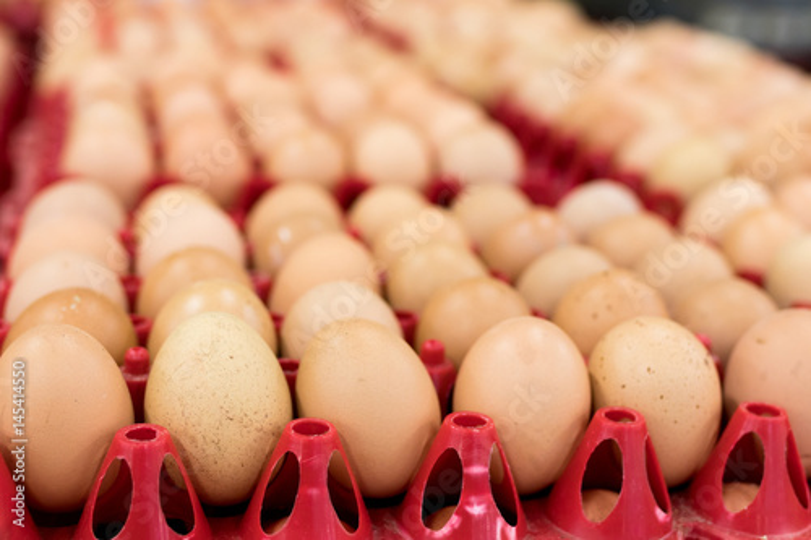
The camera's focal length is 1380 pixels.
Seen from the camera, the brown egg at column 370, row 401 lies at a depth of 406 mm.
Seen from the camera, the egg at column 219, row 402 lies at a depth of 400 mm.
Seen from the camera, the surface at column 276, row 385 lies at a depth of 411 mm.
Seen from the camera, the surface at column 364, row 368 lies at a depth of 407 mm.
